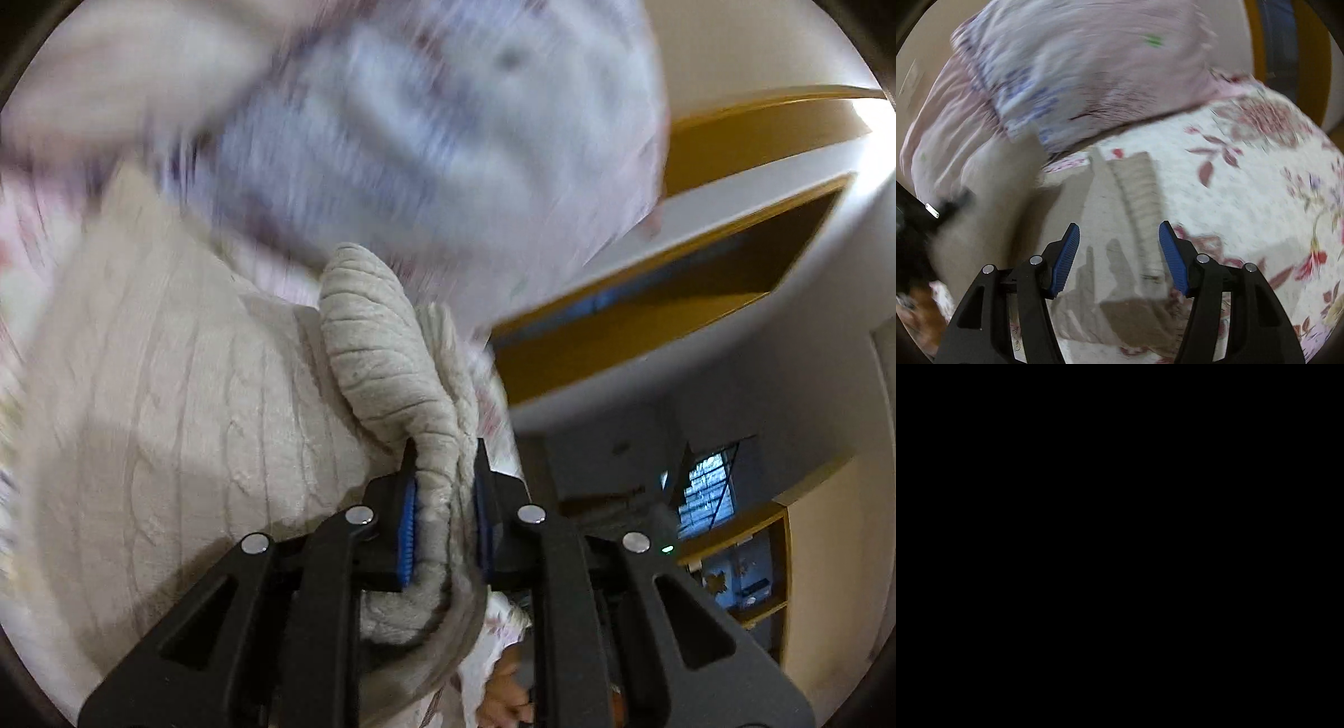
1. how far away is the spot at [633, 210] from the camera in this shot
Looks like 36.9cm.
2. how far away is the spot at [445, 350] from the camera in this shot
Looks like 13.4cm.
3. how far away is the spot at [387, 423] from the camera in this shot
Looks like 11.5cm.
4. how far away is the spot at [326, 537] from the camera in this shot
Looks like 6.8cm.
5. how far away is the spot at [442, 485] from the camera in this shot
Looks like 9.5cm.
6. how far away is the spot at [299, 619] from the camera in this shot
Looks like 4.5cm.
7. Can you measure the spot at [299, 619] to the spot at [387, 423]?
That's roughly 7.5cm.
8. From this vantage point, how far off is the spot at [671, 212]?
Close to 55.4cm.
